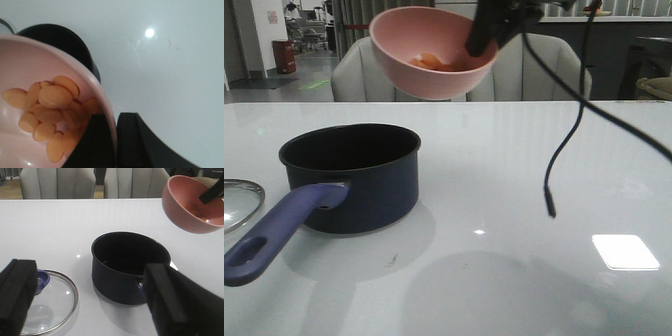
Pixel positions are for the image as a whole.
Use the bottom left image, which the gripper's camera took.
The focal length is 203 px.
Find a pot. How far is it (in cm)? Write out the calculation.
Pixel: (129, 265)
Edges: (104, 296), (142, 235)
Span in the image = sqrt((142 - 104)^2 + (296 - 235)^2) = 72 px
True span: about 17.2 cm
Depth = focal length * true span / span in the image = 203 * 17.2 / 72 = 48.5 cm
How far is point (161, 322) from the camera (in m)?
0.09
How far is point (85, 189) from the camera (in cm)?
134.9
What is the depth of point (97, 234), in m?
0.68
